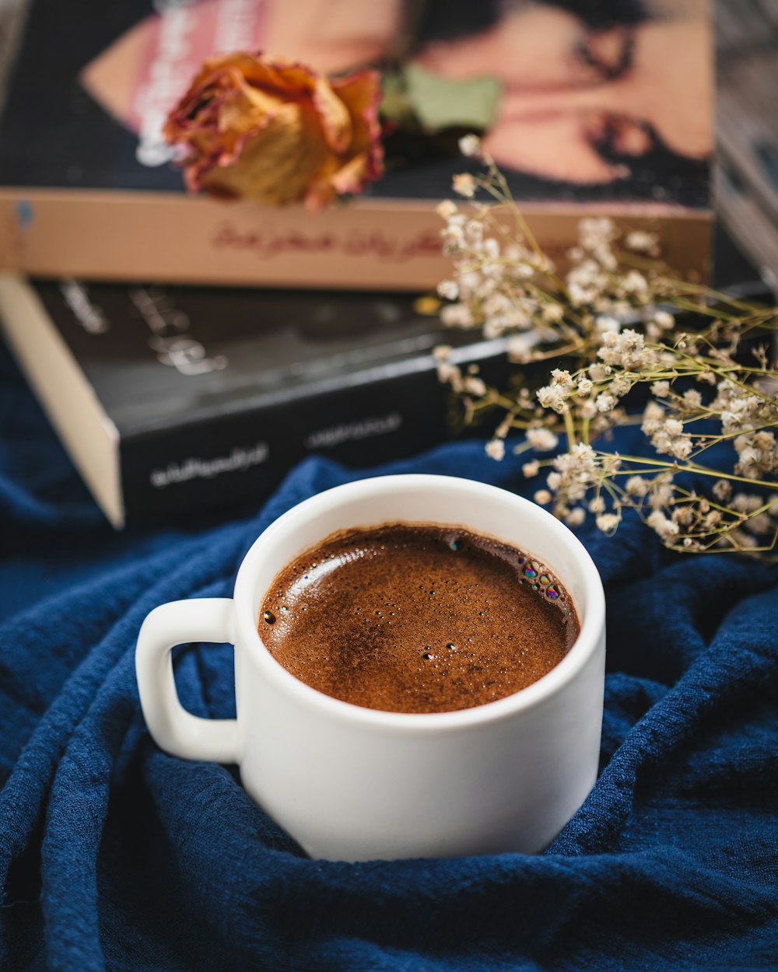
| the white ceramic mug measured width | 3.9 inches |
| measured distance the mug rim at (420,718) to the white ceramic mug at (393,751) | 0.4 inches |
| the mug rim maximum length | 3.0 inches |
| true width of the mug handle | 0.9 inches |
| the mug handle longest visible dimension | 1.4 inches |
